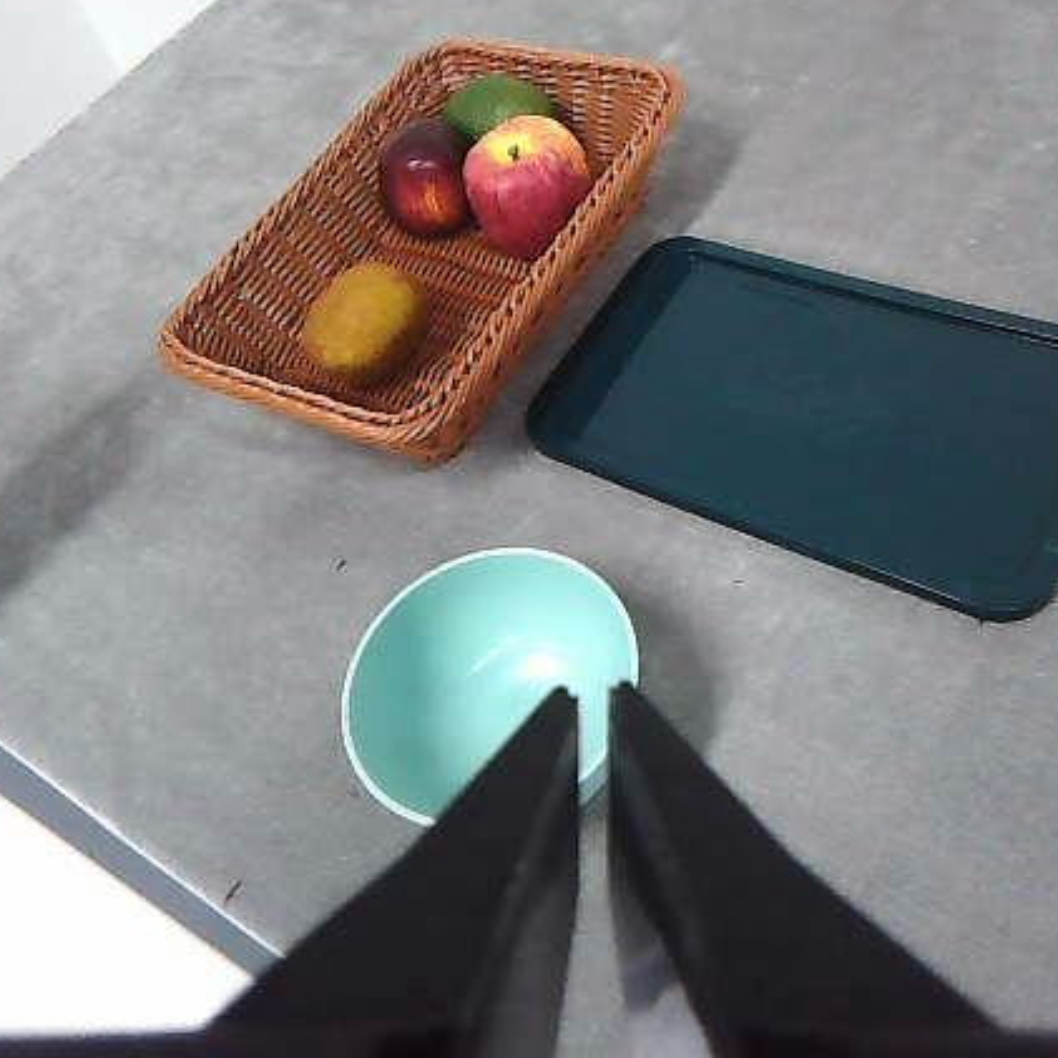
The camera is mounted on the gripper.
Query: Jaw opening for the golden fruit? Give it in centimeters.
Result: 7.0 centimeters
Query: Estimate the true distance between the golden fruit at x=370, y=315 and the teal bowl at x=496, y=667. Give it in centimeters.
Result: 22.0 centimeters
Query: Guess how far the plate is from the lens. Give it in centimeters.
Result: 54.6 centimeters
